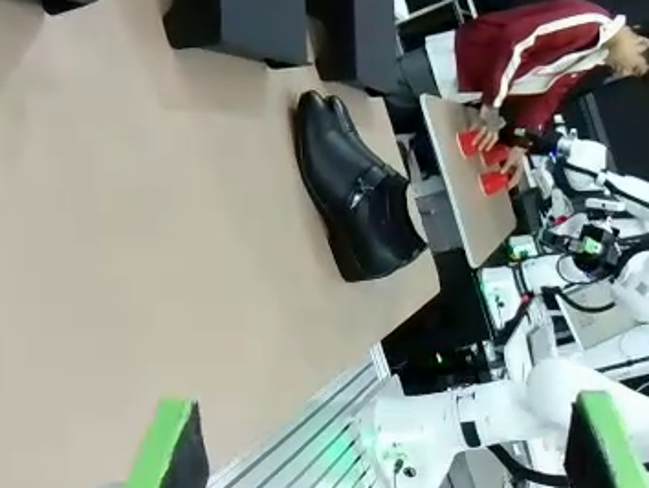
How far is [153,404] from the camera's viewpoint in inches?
20.28

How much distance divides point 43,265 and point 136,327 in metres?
0.104

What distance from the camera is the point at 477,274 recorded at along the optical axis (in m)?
2.206

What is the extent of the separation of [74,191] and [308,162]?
41.6 centimetres

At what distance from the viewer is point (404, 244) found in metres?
0.911

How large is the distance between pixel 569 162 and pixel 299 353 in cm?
173.4

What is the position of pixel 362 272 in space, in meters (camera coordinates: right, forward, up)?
(0.050, 0.888, -0.038)

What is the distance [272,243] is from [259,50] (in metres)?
0.217

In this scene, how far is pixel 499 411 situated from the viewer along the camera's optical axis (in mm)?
1058

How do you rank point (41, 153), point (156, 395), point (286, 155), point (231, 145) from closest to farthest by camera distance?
point (41, 153), point (156, 395), point (231, 145), point (286, 155)

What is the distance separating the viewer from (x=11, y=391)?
39.6 cm

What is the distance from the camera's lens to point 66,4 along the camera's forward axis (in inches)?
19.56

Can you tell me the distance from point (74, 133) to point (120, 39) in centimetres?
12.9

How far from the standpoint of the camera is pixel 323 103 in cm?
90.5

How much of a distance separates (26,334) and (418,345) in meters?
1.966

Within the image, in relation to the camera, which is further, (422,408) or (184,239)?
(422,408)

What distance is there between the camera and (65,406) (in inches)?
17.06

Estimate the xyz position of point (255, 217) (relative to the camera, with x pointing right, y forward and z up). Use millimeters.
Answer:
(-77, 740, 29)

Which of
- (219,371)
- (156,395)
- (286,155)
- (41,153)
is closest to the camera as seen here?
(41,153)

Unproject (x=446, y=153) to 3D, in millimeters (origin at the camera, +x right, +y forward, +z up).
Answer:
(411, 2212, 308)

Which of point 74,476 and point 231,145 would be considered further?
point 231,145

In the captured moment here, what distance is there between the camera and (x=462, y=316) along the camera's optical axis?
2229 millimetres

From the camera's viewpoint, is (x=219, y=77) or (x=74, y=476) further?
(x=219, y=77)
